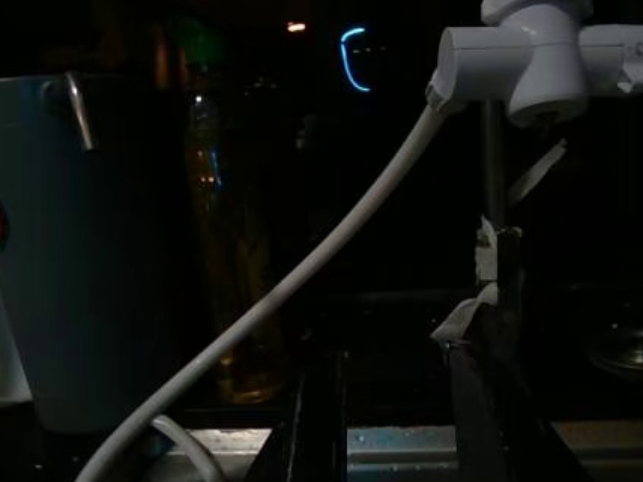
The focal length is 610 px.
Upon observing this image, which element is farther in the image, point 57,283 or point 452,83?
point 57,283

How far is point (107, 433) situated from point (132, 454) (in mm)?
25

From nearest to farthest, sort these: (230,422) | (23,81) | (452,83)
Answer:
(452,83)
(23,81)
(230,422)

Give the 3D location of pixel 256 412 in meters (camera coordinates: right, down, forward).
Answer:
(-0.047, 0.126, 0.445)

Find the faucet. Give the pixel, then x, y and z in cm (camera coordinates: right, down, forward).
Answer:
[540,51], at (9.5, -8.1, 26.3)

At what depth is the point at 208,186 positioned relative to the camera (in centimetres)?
42.4

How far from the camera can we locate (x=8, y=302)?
0.417 m

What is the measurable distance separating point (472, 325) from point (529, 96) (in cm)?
19.8

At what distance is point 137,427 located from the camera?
1.186ft

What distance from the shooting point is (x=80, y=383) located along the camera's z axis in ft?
1.375

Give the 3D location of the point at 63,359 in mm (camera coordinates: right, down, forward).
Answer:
(-172, 80, 416)

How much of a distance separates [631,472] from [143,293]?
0.340 meters

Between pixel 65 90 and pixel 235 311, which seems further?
pixel 235 311

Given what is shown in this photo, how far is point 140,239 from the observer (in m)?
0.424

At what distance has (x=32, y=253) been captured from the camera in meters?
0.398

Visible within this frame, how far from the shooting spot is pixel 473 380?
0.296ft

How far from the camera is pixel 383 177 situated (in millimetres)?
343

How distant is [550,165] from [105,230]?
30.7cm
